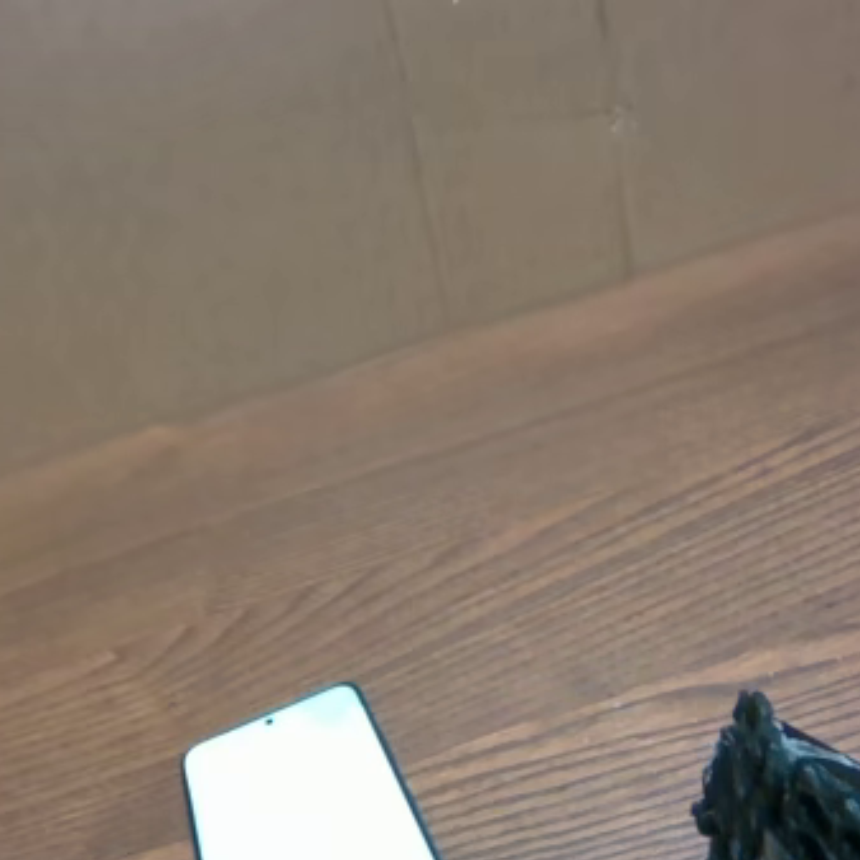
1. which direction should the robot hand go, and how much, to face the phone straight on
Left by 0.3 inches, then down by 6.5 inches
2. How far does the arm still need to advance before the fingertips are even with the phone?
Around 5.2 inches
